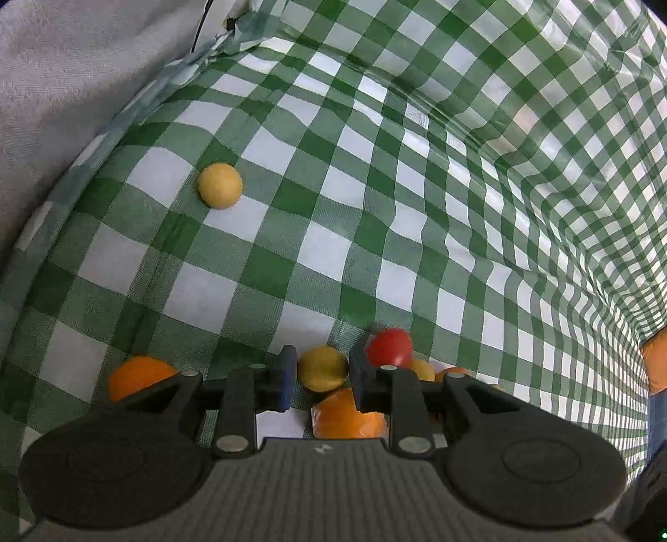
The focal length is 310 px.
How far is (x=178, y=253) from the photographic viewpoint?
0.16 metres

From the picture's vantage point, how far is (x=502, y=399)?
0.07 meters

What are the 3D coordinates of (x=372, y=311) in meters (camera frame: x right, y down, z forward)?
(0.031, 0.022, 0.208)

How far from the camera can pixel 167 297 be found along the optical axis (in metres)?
0.15

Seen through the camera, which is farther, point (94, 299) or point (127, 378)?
point (94, 299)

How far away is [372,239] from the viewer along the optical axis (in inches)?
8.95

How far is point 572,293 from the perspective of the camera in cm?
36.2

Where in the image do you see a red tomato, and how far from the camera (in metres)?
(390, 347), 0.187 metres

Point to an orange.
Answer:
(348,413)

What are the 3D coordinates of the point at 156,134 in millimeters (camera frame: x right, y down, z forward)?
(-110, -93, 164)

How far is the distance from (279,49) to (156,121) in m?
0.19

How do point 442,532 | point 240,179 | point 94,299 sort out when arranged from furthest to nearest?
point 240,179, point 94,299, point 442,532

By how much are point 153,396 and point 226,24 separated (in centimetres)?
32.9

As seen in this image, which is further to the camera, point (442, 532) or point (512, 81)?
point (512, 81)

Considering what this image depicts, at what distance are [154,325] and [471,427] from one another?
149 millimetres

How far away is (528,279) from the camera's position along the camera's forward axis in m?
0.31

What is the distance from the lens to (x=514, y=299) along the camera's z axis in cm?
29.4

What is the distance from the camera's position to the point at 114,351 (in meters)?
0.13

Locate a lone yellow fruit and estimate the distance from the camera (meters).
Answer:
(220,184), 0.166 meters

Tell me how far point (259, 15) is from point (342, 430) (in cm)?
35.0

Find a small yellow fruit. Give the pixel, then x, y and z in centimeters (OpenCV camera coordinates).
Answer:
(322, 368), at (-0.2, 4.3, 14.4)
